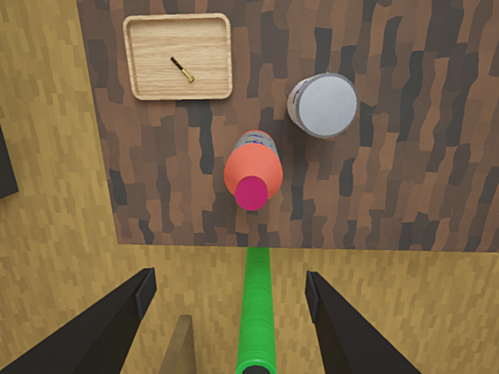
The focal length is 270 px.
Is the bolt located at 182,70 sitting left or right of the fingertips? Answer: Left.
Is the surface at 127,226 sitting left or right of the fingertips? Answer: Left.
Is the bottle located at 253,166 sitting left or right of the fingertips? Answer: Right.
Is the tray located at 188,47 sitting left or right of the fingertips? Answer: Left.
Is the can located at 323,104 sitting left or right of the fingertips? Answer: Right.
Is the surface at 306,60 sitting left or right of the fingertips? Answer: Right.
